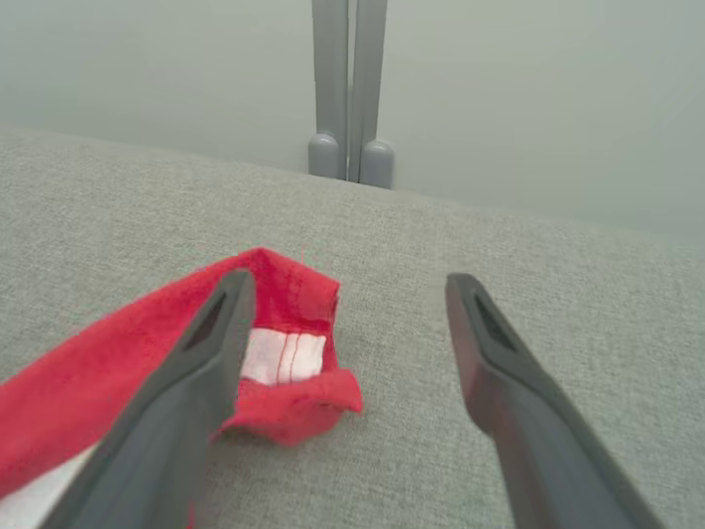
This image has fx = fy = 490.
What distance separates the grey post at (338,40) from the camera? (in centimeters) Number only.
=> 51.7
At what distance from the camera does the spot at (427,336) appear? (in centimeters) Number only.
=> 22.1
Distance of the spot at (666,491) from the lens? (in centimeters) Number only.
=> 17.7
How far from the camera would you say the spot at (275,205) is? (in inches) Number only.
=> 11.6
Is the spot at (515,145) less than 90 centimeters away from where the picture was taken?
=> Yes
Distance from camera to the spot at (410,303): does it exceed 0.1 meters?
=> Yes
